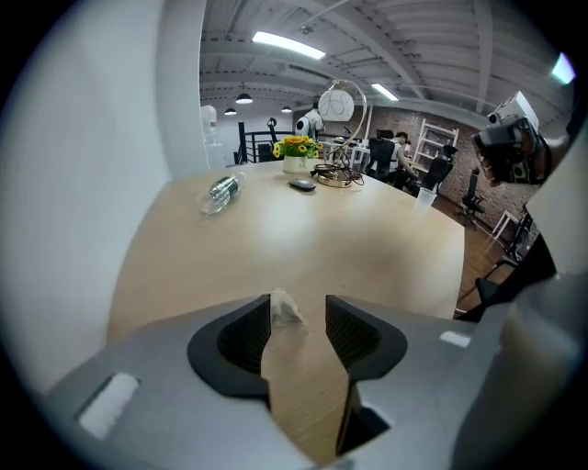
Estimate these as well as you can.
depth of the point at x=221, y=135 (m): 3.845
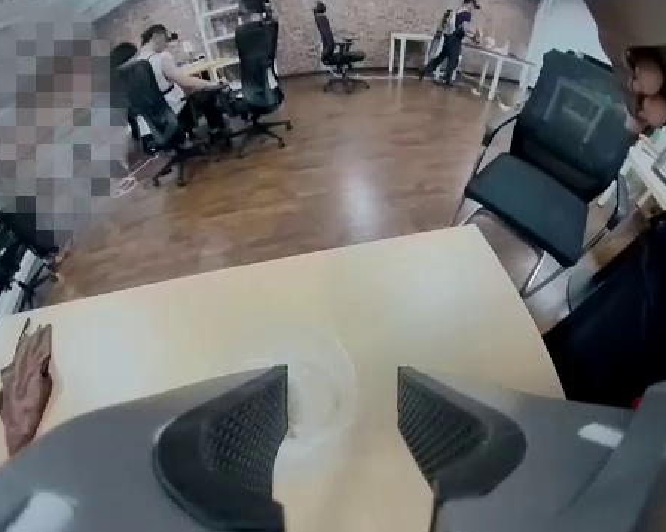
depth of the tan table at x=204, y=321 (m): 0.177
